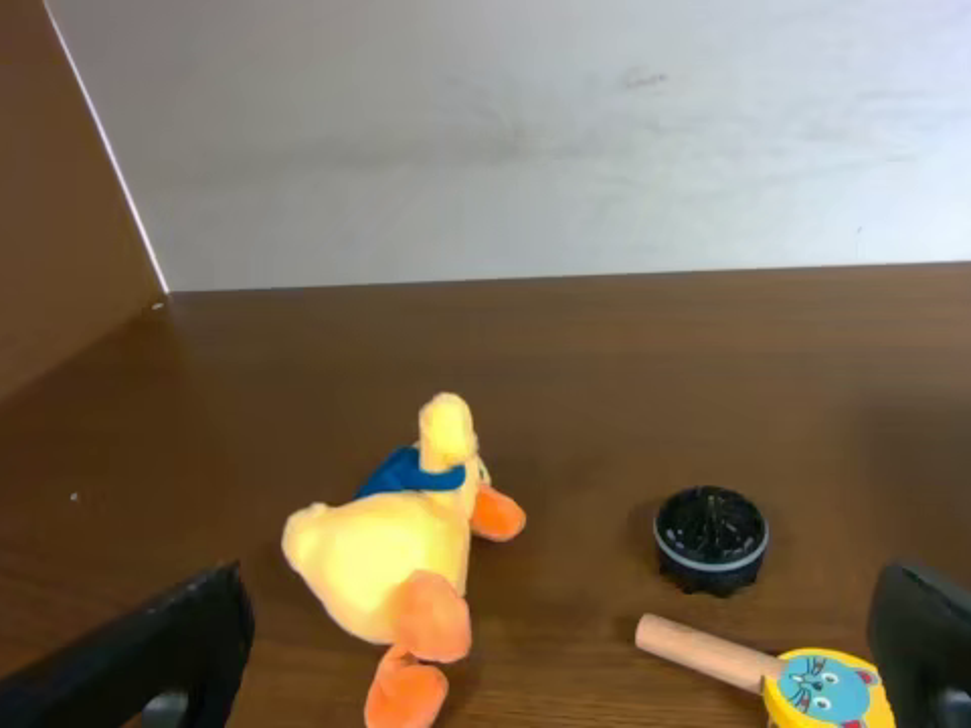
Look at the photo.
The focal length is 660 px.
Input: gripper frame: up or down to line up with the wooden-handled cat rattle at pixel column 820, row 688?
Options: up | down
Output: down
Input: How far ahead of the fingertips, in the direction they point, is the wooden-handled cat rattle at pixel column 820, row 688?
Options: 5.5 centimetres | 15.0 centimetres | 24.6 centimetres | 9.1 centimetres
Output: 9.1 centimetres
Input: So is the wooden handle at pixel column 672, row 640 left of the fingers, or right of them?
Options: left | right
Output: right
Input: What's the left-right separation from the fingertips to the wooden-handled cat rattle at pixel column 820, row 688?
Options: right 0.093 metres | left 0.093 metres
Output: right 0.093 metres
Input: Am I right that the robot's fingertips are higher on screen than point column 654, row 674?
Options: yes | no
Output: yes
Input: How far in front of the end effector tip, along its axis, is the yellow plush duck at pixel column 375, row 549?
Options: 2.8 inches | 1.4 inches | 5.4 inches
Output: 5.4 inches
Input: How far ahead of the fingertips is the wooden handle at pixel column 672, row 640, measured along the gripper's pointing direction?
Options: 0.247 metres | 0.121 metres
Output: 0.121 metres
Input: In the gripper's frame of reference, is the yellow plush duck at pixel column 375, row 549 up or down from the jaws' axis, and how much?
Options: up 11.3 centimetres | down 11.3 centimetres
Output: down 11.3 centimetres
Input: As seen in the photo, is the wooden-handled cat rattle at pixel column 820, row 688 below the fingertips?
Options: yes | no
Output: yes
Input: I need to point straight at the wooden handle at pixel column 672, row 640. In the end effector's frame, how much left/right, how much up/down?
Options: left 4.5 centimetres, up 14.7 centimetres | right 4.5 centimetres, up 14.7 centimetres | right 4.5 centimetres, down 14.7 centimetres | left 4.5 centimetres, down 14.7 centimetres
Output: right 4.5 centimetres, down 14.7 centimetres
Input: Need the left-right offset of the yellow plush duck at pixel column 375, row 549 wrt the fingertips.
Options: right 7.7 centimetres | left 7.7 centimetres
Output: left 7.7 centimetres
